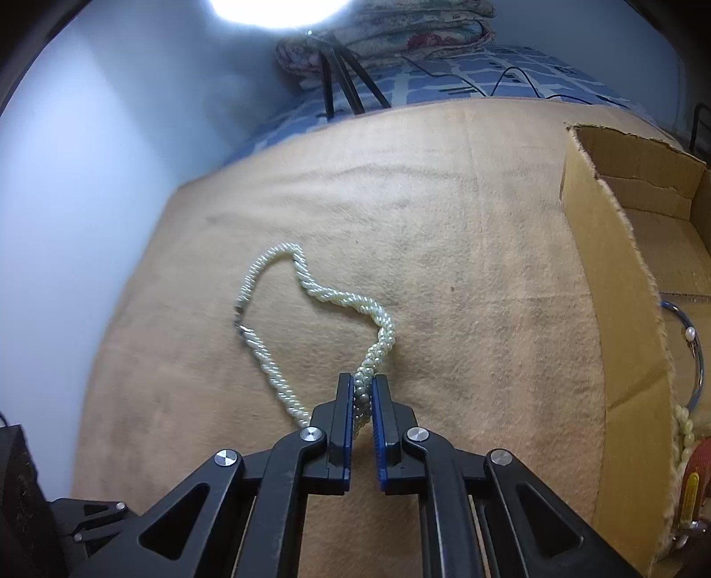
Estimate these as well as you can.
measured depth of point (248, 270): 0.231 m.
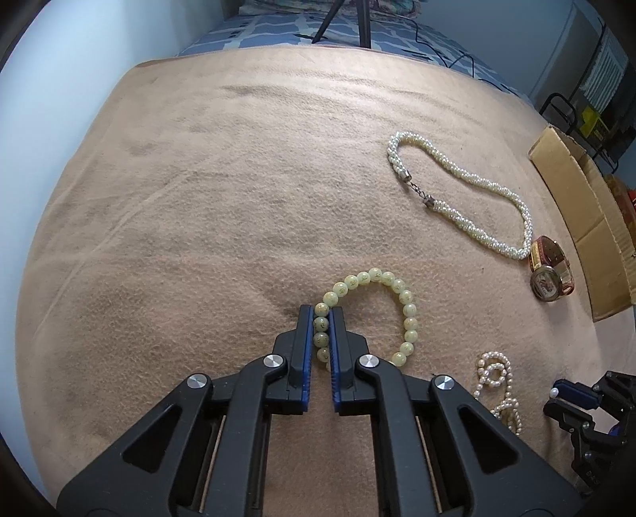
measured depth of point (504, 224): 0.170 m.
